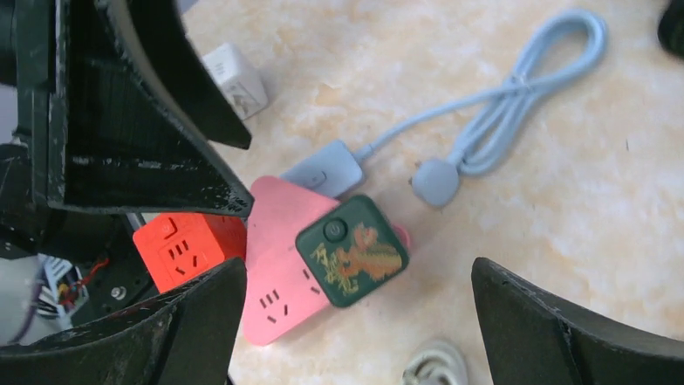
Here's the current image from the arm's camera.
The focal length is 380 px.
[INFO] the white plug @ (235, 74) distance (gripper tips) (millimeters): 309
